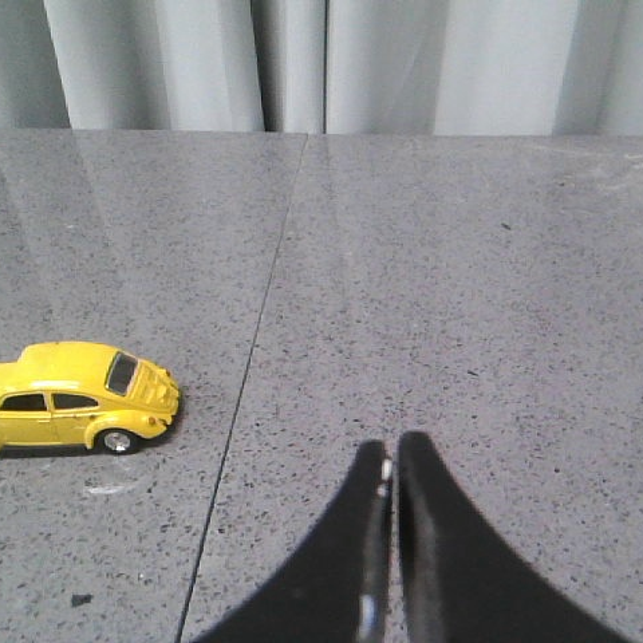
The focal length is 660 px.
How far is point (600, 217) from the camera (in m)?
0.516
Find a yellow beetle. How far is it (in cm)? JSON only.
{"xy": [87, 394], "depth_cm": 29.7}
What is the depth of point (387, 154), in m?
0.614
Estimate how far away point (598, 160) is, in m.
0.609
